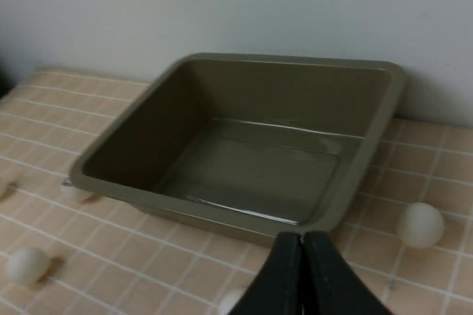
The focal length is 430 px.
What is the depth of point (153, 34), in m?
0.639
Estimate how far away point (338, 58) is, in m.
0.497
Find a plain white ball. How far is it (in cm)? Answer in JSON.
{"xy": [29, 262], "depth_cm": 47.4}
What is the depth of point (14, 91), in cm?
85.5
